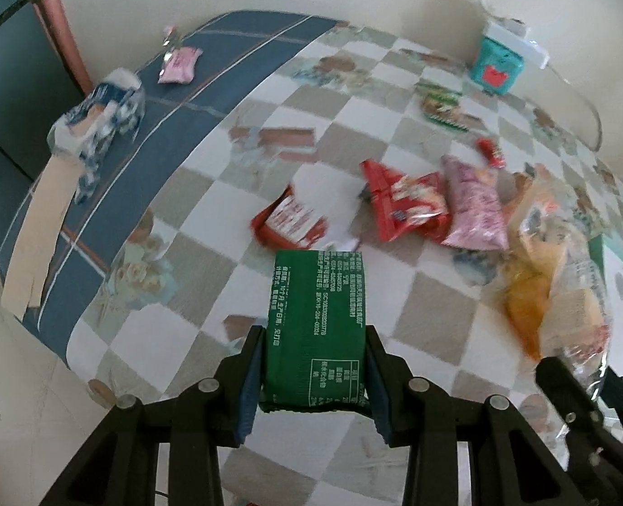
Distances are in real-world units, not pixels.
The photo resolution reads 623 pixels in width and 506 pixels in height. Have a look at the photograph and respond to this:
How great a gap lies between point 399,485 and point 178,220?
29.3 cm

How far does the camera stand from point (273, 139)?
0.271m

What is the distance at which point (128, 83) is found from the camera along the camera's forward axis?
27.1 cm

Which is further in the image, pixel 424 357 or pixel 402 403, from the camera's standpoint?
pixel 424 357

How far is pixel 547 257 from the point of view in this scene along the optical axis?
19.8cm

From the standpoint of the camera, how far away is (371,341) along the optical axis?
100 millimetres

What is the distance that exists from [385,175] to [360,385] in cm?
16.9

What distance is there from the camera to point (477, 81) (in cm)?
35.1

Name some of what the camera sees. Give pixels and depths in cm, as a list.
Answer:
- checkered counter (202, 232): 22.9 cm
- green snack pack (314, 327): 10.5 cm
- blue-and-white wrapper (100, 116): 25.6 cm
- small pink packet (180, 64): 29.8 cm

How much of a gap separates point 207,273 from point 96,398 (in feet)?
0.527

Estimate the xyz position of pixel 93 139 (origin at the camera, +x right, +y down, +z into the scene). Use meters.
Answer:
(-0.243, -0.130, 0.221)

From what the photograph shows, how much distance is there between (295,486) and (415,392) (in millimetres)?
158

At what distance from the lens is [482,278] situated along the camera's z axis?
8.62 inches

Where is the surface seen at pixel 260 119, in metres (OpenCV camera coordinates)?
(-0.056, -0.150, 0.284)

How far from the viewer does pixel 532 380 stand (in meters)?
0.180

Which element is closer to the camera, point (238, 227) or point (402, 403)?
point (402, 403)

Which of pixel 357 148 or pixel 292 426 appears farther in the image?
pixel 357 148

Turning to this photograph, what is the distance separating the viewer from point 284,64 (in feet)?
1.092
